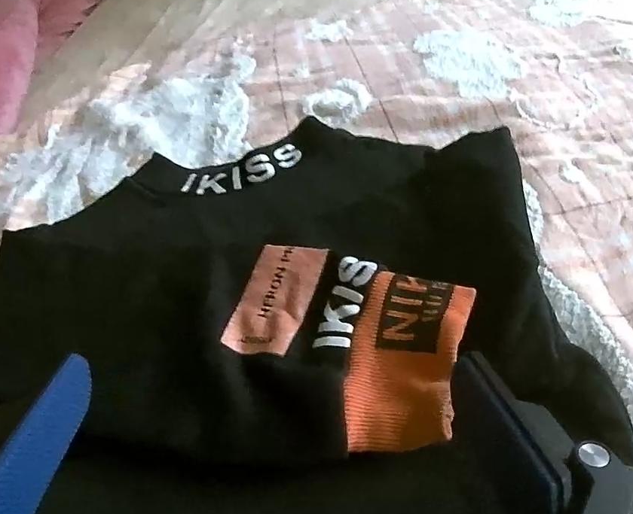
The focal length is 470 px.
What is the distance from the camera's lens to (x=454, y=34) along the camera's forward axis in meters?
0.428

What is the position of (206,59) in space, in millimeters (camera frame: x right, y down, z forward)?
(-133, -244, 525)

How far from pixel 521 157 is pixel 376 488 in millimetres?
229

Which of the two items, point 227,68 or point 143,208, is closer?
point 143,208

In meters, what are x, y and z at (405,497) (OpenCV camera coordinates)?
(0.040, 0.103, 0.177)

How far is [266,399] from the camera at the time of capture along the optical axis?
8.22 inches

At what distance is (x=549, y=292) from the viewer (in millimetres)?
225

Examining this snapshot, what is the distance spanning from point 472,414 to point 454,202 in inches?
6.94

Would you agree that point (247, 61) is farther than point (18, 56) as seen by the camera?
No

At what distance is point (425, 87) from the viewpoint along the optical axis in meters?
0.374

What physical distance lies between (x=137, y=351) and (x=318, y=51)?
37.2 centimetres

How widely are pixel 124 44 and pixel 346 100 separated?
0.543 m

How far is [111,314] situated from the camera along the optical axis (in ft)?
0.875

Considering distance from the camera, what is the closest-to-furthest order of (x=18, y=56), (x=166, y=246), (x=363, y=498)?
(x=363, y=498), (x=166, y=246), (x=18, y=56)

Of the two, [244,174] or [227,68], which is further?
[227,68]

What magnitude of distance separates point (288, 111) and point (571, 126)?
242mm

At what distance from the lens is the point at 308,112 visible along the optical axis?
0.388 m

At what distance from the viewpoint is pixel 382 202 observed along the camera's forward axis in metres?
0.283

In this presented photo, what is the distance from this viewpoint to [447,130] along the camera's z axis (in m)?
0.329

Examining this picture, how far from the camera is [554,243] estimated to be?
0.802 feet

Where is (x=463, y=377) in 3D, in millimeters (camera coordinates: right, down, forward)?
(38, 31, 112)

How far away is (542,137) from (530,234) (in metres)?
0.114

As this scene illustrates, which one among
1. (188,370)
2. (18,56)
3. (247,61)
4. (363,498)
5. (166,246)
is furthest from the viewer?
(18,56)
